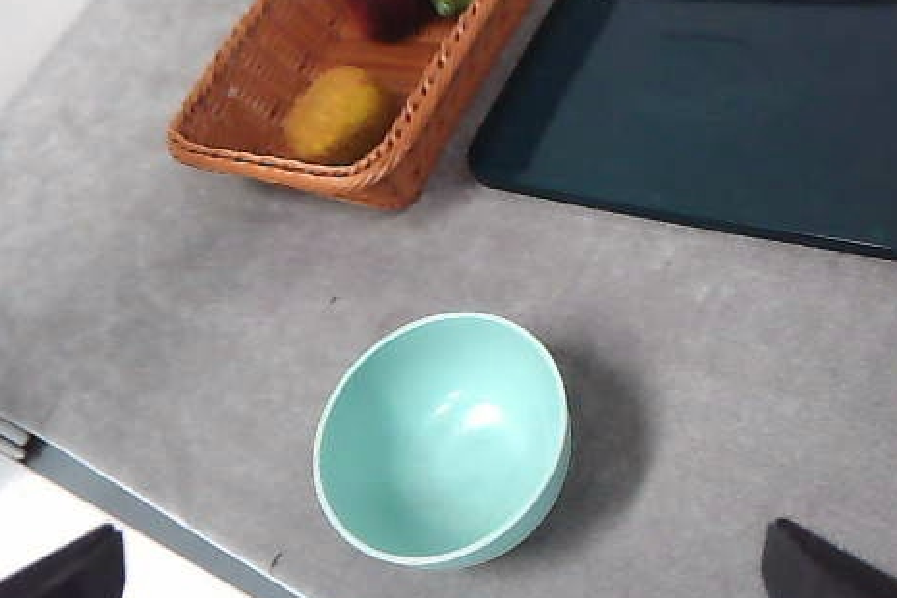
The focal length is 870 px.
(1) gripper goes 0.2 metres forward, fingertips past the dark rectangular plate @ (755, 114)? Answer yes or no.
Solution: No
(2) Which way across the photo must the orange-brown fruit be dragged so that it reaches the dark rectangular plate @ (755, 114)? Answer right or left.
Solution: right
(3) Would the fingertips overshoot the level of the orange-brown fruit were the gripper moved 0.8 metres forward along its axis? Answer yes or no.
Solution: Yes
